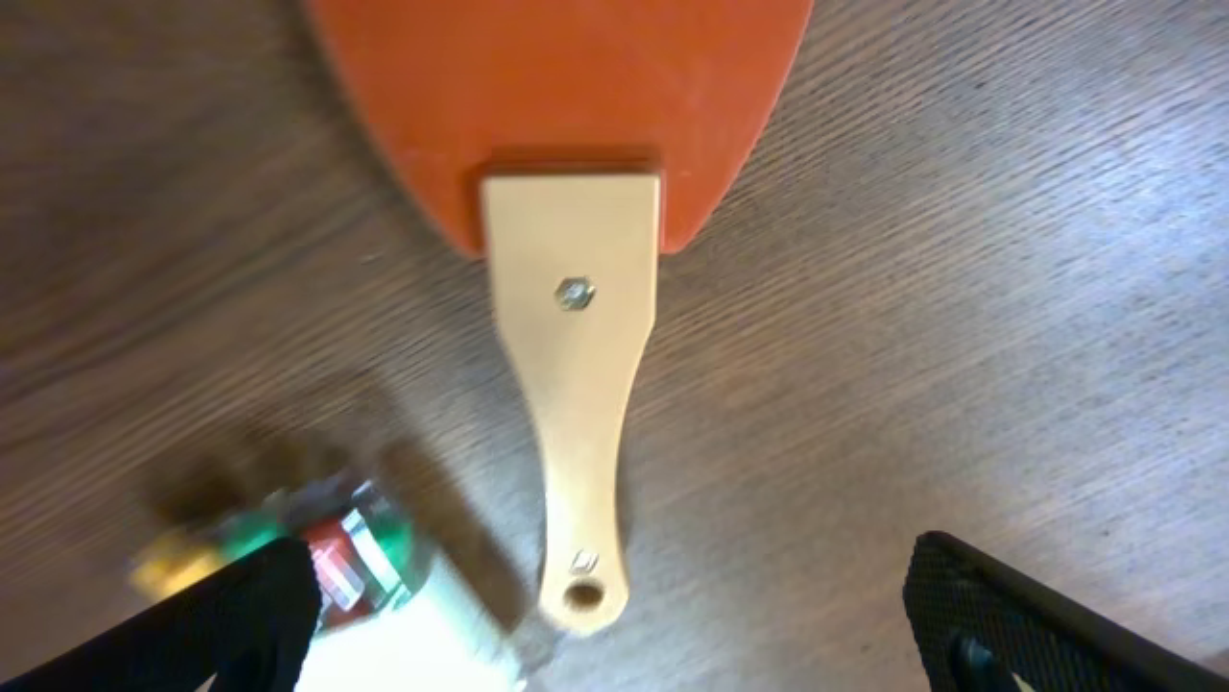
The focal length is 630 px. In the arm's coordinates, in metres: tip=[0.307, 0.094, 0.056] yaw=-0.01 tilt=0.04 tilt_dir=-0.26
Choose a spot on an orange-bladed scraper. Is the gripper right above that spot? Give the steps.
Orange-bladed scraper: at (565, 114)
Spot straight below the gripper: (604, 395)
Error right in the picture ≈ -0.008 m
Error up in the picture ≈ 0.059 m
Picture right, in the arm's axes = (cos(yaw), sin(yaw)) = (cos(-0.01), sin(-0.01)) = (1.000, -0.010)
Picture up, in the arm's axes = (-sin(yaw), cos(yaw)) = (0.010, 1.000)
Move = error right × picture right + error up × picture up = -0.008 × (1.000, -0.010) + 0.059 × (0.010, 1.000) = (-0.007, 0.059) m
New position = tip + move = (0.307, 0.094) + (-0.007, 0.059) = (0.300, 0.153) m
Length of the move = √((-0.007)² + 0.059²) = 0.059 m
Lined up (within 0.02 m)? 0.059 ≥ 0.02, so no
